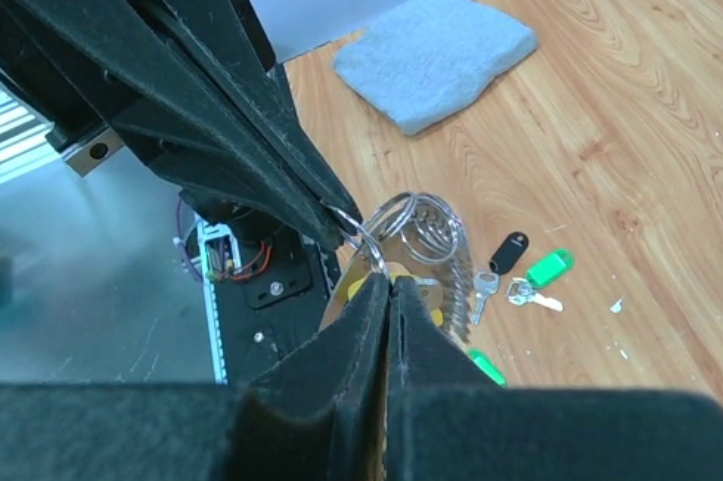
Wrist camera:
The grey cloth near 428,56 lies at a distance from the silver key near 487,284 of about 11.5 inches.
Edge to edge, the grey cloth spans 7.4 inches.
